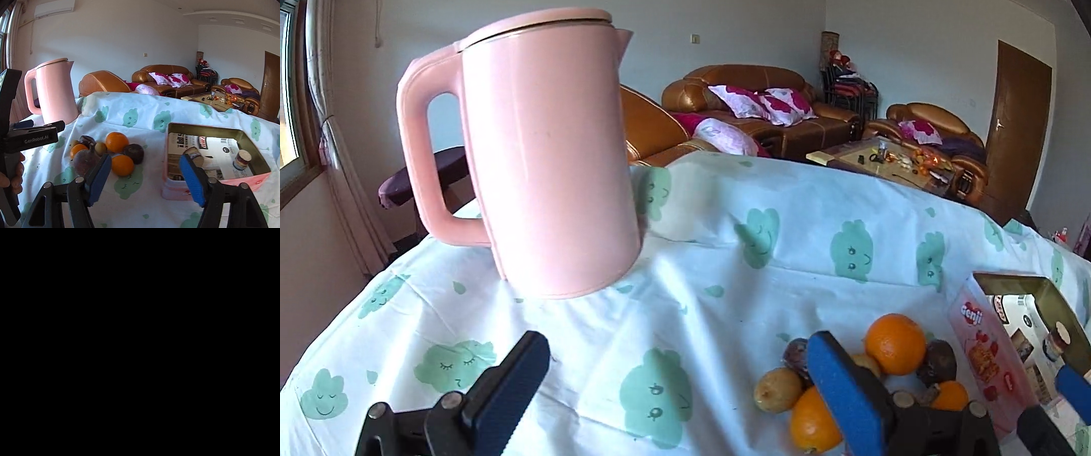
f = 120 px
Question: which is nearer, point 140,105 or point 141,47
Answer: Point 140,105 is nearer.

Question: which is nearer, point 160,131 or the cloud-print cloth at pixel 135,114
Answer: Point 160,131 is nearer.

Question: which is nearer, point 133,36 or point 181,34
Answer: Point 133,36 is nearer.

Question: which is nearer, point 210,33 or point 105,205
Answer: Point 105,205 is nearer.

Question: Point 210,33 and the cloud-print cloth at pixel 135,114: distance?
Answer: About 4.92 m.

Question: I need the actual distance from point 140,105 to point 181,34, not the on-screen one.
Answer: I'd say 3.98 m.

